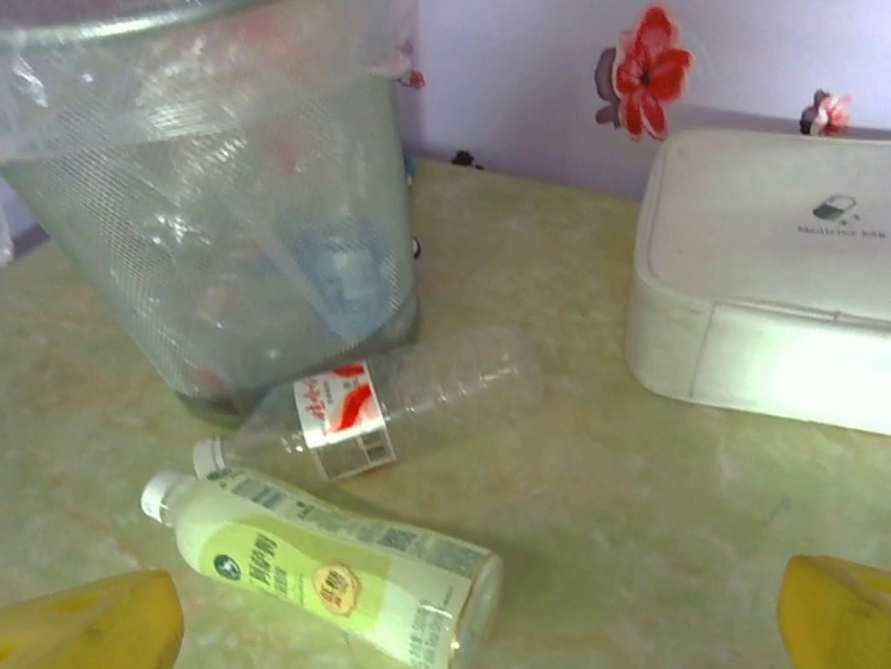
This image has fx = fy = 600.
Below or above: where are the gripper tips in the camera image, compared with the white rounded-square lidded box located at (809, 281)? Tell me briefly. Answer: The gripper tips appear below the white rounded-square lidded box located at (809, 281) in the camera image.
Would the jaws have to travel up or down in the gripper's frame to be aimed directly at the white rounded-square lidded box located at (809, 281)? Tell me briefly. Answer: Move the gripper down.
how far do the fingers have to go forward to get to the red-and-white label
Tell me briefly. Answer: Close to 10.1 inches.
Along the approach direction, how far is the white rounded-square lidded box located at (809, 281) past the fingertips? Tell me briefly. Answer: It's 11.2 inches.
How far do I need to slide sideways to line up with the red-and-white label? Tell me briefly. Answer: Close to 3.1 inches to the left.
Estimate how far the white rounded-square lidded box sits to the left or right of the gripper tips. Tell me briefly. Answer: About 8.3 inches to the right, I think.
